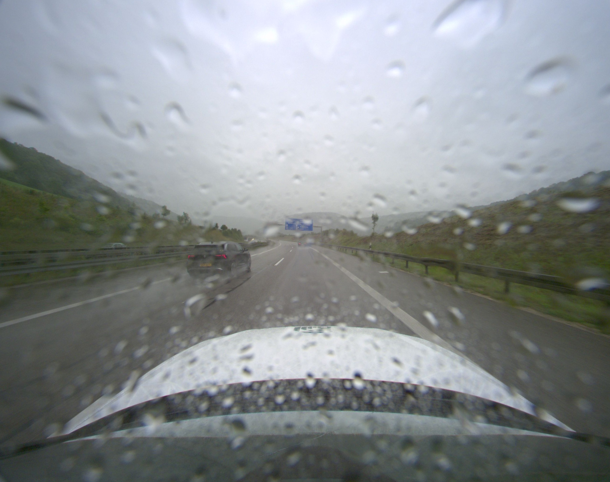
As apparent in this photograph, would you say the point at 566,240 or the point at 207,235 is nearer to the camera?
the point at 207,235

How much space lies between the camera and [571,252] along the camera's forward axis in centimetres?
827

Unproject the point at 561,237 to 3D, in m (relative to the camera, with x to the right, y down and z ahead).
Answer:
(10.30, -0.08, 9.33)

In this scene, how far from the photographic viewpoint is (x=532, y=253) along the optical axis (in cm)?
955

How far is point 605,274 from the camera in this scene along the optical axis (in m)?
6.71

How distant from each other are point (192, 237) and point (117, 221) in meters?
53.6

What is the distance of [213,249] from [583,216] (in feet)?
50.0

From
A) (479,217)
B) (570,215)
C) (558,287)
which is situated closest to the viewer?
(558,287)

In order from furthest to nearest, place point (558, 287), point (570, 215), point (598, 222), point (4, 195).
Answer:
point (4, 195) → point (570, 215) → point (598, 222) → point (558, 287)

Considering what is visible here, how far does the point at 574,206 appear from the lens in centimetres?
1080

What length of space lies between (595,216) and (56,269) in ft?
73.9

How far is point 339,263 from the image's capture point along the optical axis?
47.7 feet

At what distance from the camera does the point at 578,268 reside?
7420mm

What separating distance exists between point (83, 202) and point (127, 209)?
11.1m

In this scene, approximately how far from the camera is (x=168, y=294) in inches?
289

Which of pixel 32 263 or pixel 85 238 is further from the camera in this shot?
pixel 85 238

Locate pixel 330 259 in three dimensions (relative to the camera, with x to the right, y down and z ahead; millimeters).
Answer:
(1678, 1540, 17870)

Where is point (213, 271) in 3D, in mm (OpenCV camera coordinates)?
(-3279, 1077, 7808)

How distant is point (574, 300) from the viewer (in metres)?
6.18

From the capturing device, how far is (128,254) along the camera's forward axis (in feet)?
52.0

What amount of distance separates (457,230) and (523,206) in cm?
387

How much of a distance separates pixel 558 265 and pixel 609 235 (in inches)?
75.2

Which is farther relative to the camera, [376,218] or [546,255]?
[376,218]
